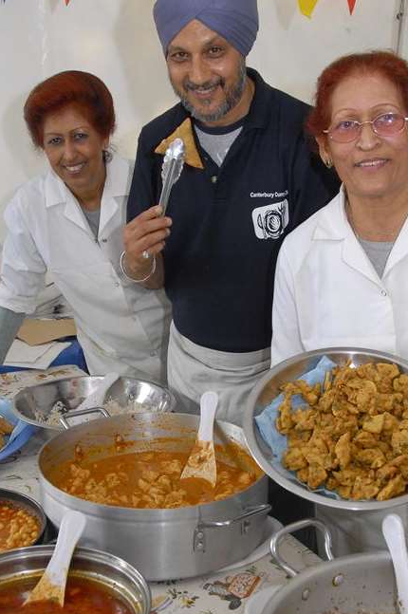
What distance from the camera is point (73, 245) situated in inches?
110

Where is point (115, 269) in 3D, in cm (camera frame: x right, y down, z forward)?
(-34, -14, 282)

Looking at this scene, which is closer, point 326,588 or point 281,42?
point 326,588

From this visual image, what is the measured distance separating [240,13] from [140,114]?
199 centimetres

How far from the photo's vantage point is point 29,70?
3.88m

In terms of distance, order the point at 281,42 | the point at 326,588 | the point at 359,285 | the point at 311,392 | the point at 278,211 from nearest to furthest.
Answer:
the point at 326,588 → the point at 311,392 → the point at 359,285 → the point at 278,211 → the point at 281,42

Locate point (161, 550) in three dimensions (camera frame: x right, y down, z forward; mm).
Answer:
(-84, 485, 1445)

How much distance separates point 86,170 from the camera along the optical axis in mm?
2653

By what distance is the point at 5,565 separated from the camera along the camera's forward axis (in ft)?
4.58

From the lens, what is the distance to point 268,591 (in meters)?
1.46

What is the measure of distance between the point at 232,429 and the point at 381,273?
0.56 metres

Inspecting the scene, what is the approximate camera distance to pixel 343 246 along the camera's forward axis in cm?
193

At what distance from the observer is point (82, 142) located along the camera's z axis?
8.54ft

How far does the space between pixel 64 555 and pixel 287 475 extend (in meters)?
0.46

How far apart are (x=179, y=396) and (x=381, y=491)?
1318 millimetres

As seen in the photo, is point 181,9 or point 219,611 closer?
point 219,611

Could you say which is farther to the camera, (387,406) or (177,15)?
(177,15)

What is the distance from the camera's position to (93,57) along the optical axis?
3912 mm

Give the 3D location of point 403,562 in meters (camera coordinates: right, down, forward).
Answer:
(0.35, 0.45, 1.28)

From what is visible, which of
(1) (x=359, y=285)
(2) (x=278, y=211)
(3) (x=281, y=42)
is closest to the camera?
(1) (x=359, y=285)

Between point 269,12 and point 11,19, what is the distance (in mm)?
1354

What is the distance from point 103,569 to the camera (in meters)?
1.40

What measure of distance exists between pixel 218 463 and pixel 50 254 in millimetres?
1291
